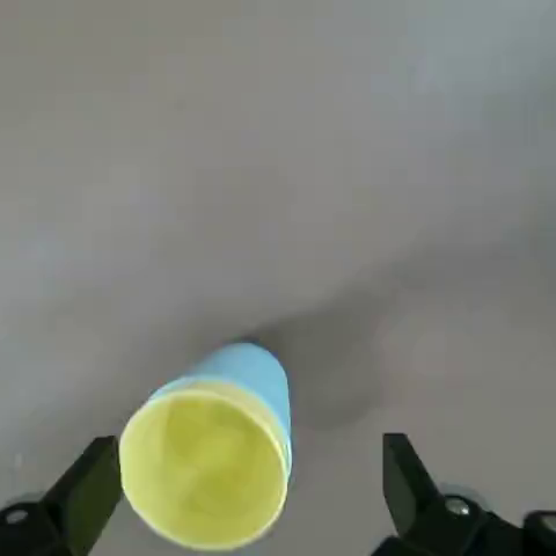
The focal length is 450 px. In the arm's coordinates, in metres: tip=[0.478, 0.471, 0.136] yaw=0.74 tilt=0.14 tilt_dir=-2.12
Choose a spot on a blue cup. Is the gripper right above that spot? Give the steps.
Blue cup: at (256, 368)
Where the gripper would land: (295, 333)
Offset right in the image ≈ -0.016 m
Offset up in the image ≈ -0.006 m
Image right, in the arm's axes = (cos(yaw), sin(yaw)) = (cos(0.74), sin(0.74)) = (0.738, 0.674)
Image up, in the arm's axes = (-sin(yaw), cos(yaw)) = (-0.674, 0.738)
Move = offset right · image right + offset up · image up = -0.016 · (0.738, 0.674) + (-0.006) · (-0.674, 0.738) = (-0.008, -0.015) m
New position = tip + move = (0.478, 0.471) + (-0.008, -0.015) = (0.470, 0.456) m
Length of the move = √((-0.008)² + (-0.015)²) = 0.017 m
Lined up (within 0.02 m)? 0.017 < 0.02, so yes
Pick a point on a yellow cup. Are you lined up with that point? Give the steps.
Yellow cup: at (206, 468)
Where the gripper would land: (295, 333)
Offset right in the image ≈ -0.033 m
Offset up in the image ≈ -0.044 m
Image right, in the arm's axes = (cos(yaw), sin(yaw)) = (cos(0.74), sin(0.74)) = (0.738, 0.674)
Image up, in the arm's axes = (-sin(yaw), cos(yaw)) = (-0.674, 0.738)
Move = offset right · image right + offset up · image up = -0.033 · (0.738, 0.674) + (-0.044) · (-0.674, 0.738) = (0.005, -0.055) m
New position = tip + move = (0.478, 0.471) + (0.005, -0.055) = (0.483, 0.416) m
Length of the move = √(0.005² + (-0.055)²) = 0.055 m
Lined up (within 0.02 m)? 0.055 ≥ 0.02, so no
